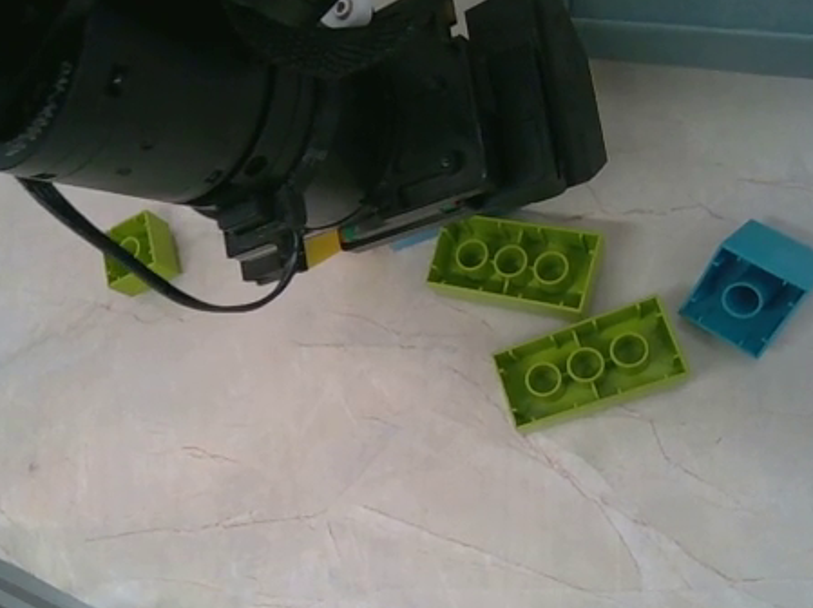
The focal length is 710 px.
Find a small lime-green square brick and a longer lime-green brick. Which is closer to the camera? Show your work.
Small lime-green square brick: pixel (147, 236), depth ~ 36.5 cm
Longer lime-green brick: pixel (618, 357), depth ~ 26.2 cm
Comparison: 26.2 < 36.5
Closer: longer lime-green brick
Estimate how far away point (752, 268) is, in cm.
24.3
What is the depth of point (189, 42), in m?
0.139
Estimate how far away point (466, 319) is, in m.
0.305
